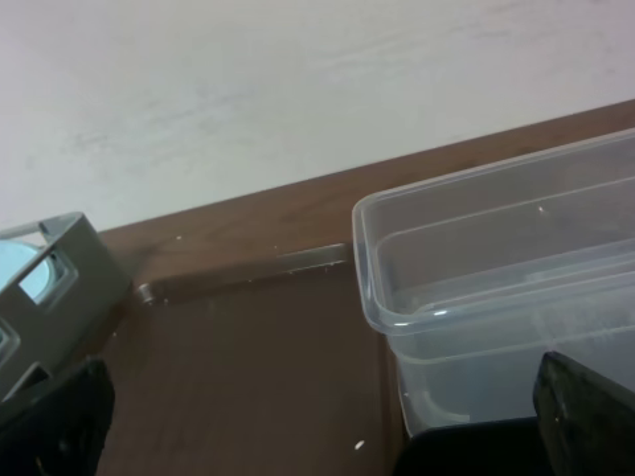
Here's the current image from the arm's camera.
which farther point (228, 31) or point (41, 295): Point (228, 31).
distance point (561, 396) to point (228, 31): 56 centimetres.
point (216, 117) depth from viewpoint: 59 centimetres.
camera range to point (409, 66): 55 centimetres.
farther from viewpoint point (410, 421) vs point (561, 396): Point (410, 421).
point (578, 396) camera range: 8 centimetres.
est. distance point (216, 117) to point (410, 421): 48 centimetres.
